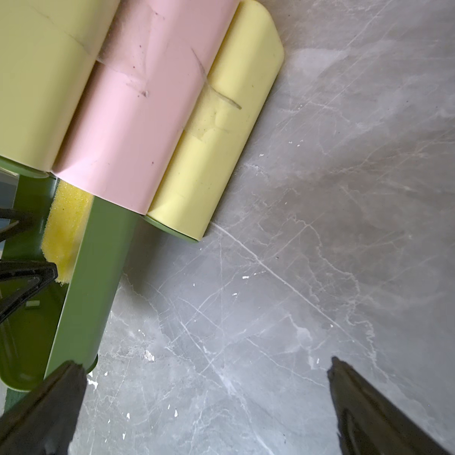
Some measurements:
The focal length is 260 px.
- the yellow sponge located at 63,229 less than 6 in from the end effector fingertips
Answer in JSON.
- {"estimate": false}
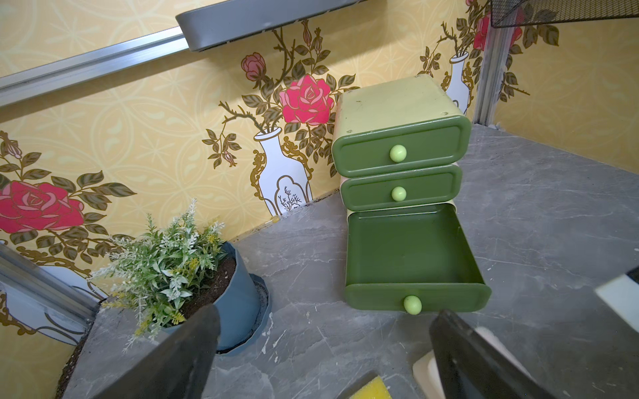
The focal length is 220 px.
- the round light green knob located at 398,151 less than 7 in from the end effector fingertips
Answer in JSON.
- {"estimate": false}
